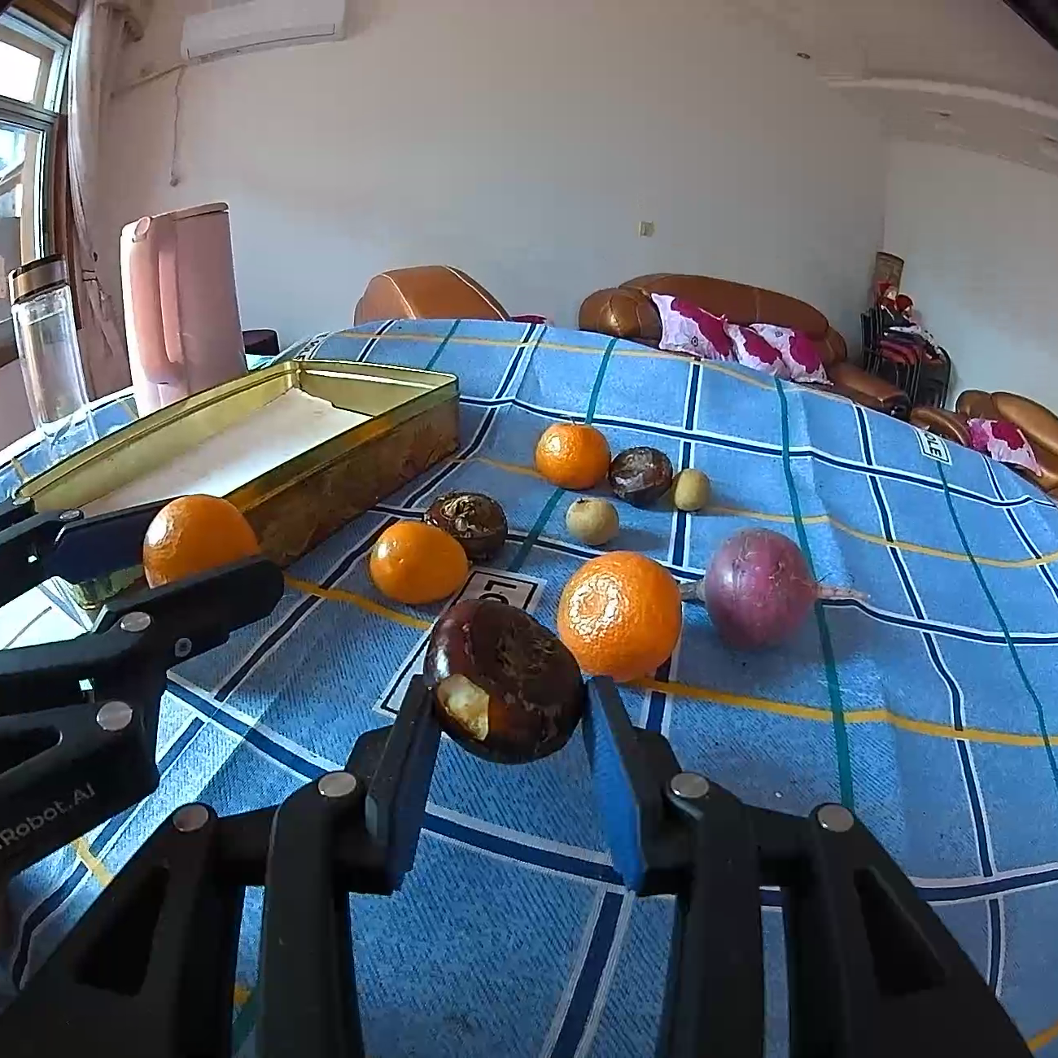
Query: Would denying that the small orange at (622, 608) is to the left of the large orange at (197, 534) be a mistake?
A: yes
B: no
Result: B
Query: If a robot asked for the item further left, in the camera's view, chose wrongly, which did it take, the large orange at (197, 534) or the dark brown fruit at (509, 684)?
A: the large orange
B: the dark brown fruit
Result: B
